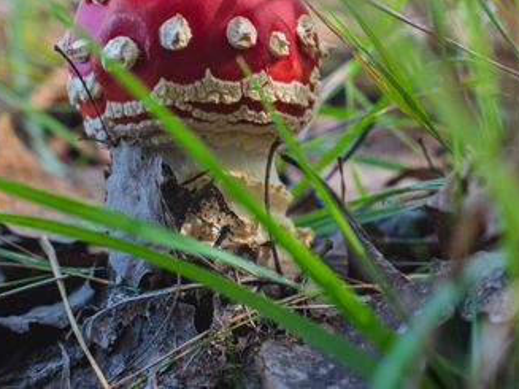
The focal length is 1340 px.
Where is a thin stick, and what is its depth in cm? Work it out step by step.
Position in the image: (267, 202)
Endpoints: (273, 142), (278, 273)
Size in pixels = √((278 − 273)² + (273 − 142)²) = 131 px
True size ≈ 3.1 cm
Depth = focal length × true size ÷ size in pixels = 1340 × 3.1 ÷ 131 = 31.7 cm
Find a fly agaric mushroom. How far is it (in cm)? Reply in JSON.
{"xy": [196, 77], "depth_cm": 30.4}
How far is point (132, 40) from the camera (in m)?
0.306
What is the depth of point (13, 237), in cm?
35.8
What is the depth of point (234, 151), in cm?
32.6
